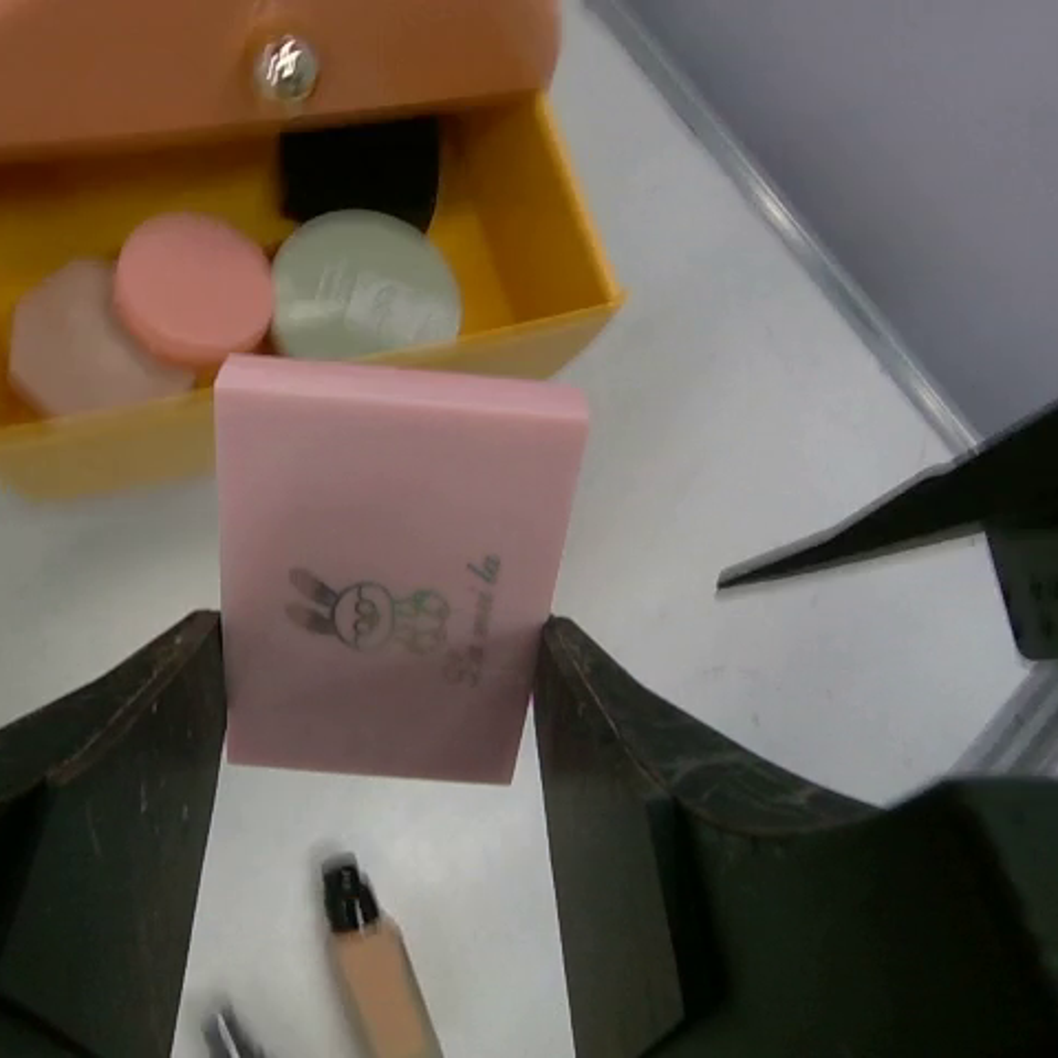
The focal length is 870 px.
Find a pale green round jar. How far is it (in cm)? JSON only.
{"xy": [364, 283], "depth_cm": 33.7}
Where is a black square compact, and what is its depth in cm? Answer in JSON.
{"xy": [360, 168], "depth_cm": 35.5}
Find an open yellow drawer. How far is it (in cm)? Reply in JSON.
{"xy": [100, 450], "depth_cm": 28.0}
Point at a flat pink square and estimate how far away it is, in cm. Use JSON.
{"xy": [397, 552], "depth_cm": 12.7}
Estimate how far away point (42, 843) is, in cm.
7.3
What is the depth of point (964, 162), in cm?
50.5
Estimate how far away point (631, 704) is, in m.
0.100
